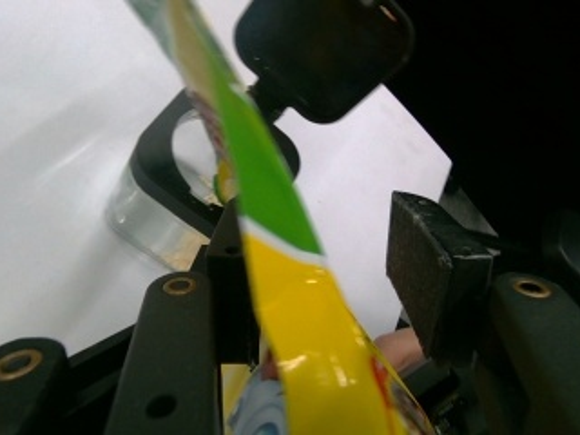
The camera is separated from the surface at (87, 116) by 24.6 cm.
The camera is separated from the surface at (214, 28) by 33.1 cm.
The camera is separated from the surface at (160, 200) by 17.7 cm.
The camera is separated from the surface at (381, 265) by 35.0 cm.
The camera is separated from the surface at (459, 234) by 8.2 cm.
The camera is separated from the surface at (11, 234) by 20.3 cm.
